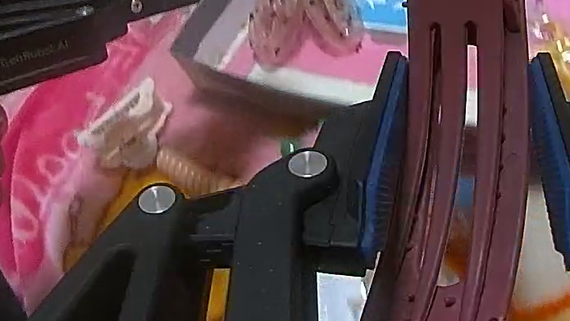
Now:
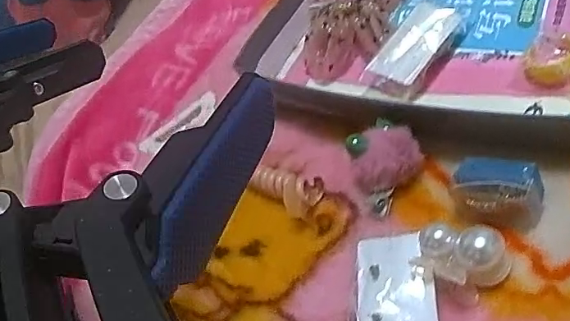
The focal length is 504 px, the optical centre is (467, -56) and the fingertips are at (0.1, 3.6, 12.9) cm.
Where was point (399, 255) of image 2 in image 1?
[338, 292]
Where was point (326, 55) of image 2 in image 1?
[272, 37]
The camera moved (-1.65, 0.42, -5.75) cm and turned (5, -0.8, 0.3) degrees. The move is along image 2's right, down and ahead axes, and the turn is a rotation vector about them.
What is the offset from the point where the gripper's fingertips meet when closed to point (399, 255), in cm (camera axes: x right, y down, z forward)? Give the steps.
Match in image 1: (338, 292)
Lens distortion: too large to triangulate
Depth ≈ 21.8 cm
Right of the camera ≈ -3.4 cm
Down from the camera ≈ 15.7 cm
Offset = (right, down, depth) - fingertips = (-3.4, 15.7, 21.8) - (0.1, 3.6, 12.9) = (-3.5, 12.1, 8.9) cm
Is that point where the fingertips would close? no
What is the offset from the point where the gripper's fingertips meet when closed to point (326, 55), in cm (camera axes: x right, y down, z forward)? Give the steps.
Match in image 1: (272, 37)
Lens distortion: too large to triangulate
Depth ≈ 35.1 cm
Right of the camera ≈ -10.2 cm
Down from the camera ≈ 8.1 cm
Offset = (right, down, depth) - fingertips = (-10.2, 8.1, 35.1) - (0.1, 3.6, 12.9) = (-10.3, 4.5, 22.2) cm
Is that point where the fingertips would close? no
